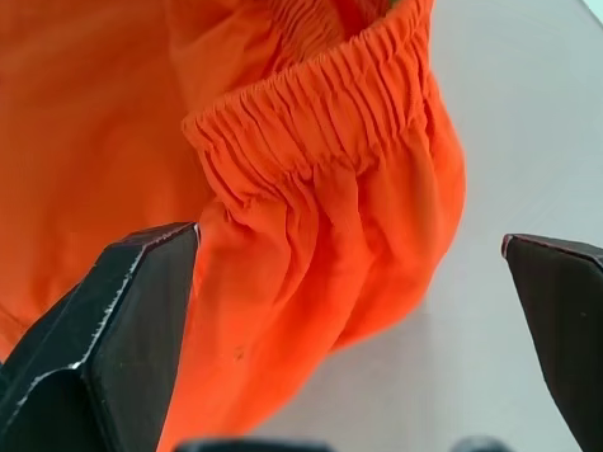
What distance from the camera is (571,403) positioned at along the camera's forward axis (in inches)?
3.16

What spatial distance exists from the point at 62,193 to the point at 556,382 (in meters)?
0.211

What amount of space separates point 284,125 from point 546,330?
7.1cm

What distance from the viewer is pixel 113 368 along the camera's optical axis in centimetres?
6.4

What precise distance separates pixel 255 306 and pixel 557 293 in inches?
3.14

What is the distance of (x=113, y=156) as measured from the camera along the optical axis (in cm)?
23.5

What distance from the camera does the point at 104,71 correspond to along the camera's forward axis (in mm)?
250

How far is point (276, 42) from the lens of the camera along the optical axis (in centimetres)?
15.7

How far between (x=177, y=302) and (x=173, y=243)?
0.42 inches

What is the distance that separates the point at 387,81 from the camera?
0.387 ft

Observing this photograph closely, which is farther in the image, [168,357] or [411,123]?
[411,123]

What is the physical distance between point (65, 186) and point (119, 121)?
1.55 inches

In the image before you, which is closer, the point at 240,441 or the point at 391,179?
the point at 240,441

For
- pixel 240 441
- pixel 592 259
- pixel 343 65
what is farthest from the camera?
pixel 343 65

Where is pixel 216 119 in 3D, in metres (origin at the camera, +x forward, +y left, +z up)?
(0.120, 0.020, 0.025)

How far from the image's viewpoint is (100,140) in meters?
0.238

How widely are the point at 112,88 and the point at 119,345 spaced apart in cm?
21.2

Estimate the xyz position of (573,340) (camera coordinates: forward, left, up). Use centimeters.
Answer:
(7.9, -4.3, -1.8)

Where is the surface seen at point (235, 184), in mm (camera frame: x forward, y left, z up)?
(129, 17, 11)

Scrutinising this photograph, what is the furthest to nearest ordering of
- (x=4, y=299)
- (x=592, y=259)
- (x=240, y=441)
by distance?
(x=4, y=299), (x=592, y=259), (x=240, y=441)

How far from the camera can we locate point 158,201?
8.96 inches

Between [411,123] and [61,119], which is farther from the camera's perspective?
[61,119]

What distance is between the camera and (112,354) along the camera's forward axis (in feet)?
0.207
